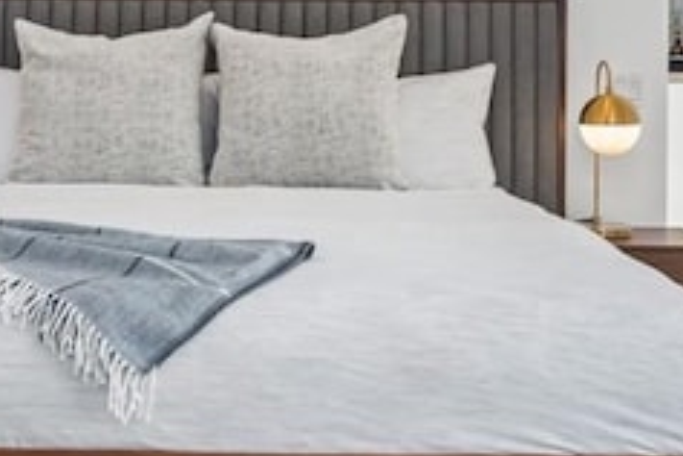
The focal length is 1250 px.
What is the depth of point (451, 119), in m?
3.660
